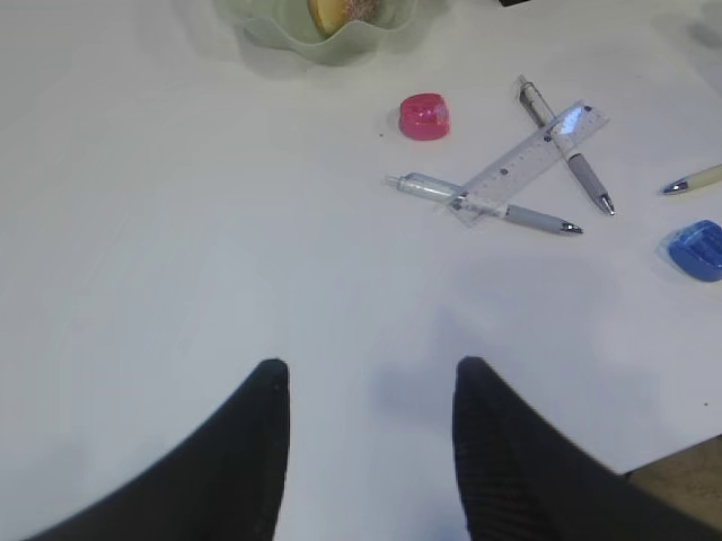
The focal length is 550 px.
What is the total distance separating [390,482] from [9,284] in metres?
0.293

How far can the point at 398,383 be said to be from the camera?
0.355 meters

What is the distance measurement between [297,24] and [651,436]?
439 millimetres

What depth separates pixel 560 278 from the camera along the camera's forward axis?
0.391m

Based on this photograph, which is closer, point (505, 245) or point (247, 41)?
point (505, 245)

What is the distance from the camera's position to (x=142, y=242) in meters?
0.407

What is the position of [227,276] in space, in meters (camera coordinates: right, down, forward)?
(-0.095, 0.017, 0.394)

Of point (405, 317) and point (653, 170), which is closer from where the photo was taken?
point (405, 317)

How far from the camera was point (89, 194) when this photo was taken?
1.407 ft

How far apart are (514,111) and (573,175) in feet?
0.255

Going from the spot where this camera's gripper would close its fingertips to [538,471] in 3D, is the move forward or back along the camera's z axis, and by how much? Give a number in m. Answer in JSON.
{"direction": "back", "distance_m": 0.044}

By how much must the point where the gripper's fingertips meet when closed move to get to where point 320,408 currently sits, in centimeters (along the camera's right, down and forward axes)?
(-2.8, 6.6, 22.7)

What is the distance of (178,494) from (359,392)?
28.8 centimetres

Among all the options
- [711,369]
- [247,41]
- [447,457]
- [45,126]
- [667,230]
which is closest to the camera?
[447,457]

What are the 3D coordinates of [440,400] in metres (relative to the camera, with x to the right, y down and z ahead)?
(0.050, 0.093, 0.350)

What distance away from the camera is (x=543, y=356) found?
363 millimetres

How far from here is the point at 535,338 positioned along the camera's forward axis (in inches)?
14.54

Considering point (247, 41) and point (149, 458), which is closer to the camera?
point (149, 458)

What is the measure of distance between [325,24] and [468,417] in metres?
0.439

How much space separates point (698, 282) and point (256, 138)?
0.347 m

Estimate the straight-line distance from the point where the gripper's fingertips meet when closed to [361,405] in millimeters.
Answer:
236

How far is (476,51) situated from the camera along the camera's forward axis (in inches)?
19.96

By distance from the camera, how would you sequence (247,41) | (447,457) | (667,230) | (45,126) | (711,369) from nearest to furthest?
(447,457)
(711,369)
(667,230)
(45,126)
(247,41)

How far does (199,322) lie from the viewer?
1.235 feet

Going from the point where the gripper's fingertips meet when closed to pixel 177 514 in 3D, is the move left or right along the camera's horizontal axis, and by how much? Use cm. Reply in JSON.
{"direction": "left", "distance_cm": 2.4}

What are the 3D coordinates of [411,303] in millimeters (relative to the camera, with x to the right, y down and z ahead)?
(34, 35, 382)

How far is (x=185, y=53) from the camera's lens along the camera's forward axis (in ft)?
1.656
